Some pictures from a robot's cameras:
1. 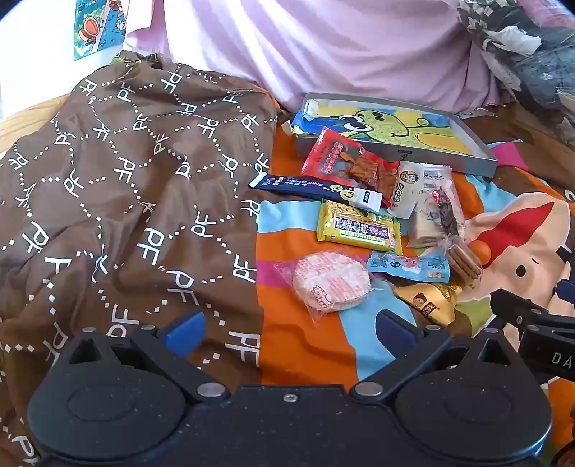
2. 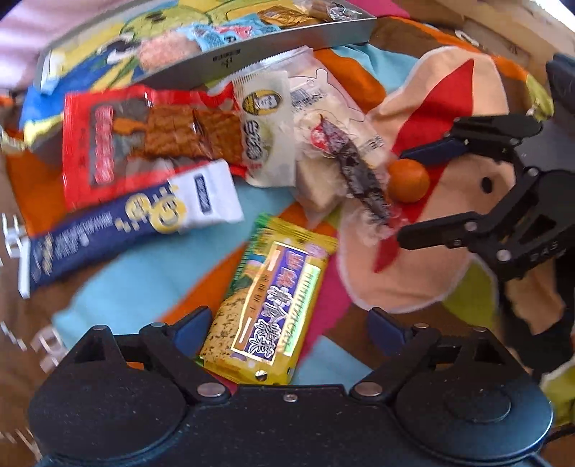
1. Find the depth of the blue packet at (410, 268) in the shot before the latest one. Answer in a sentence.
Relative to the camera, the blue packet at (410, 268) in the shot before the latest one sits at a depth of 25.9 centimetres.
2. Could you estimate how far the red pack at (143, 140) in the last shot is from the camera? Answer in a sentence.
The camera is separated from the red pack at (143, 140) in the last shot by 14.6 centimetres.
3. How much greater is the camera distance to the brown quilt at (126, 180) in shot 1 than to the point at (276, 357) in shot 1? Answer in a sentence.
Along the viewing axis, the brown quilt at (126, 180) in shot 1 lies beyond the point at (276, 357) in shot 1 by 10.0 centimetres.
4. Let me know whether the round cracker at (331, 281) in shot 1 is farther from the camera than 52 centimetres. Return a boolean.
false
